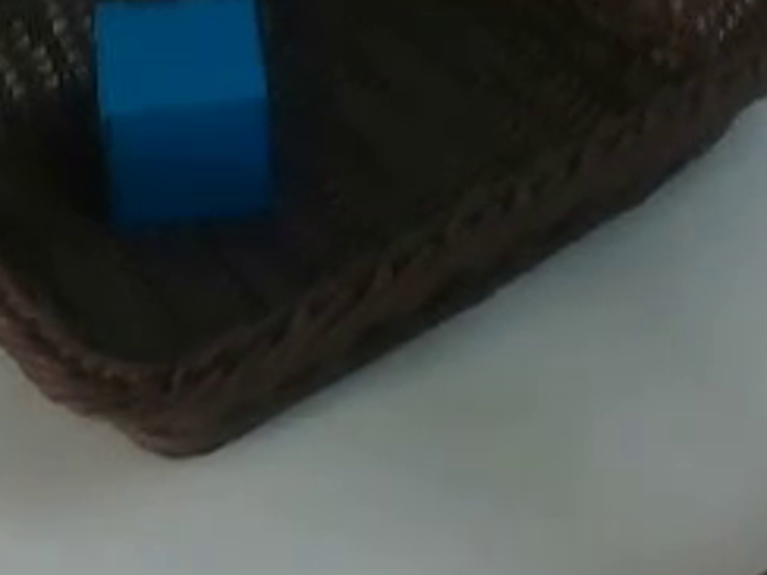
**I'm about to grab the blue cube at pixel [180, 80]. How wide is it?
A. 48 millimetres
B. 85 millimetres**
A

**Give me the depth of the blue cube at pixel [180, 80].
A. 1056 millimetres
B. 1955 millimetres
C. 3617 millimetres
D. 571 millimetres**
D

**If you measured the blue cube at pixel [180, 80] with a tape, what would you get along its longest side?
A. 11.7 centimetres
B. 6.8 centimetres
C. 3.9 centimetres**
B

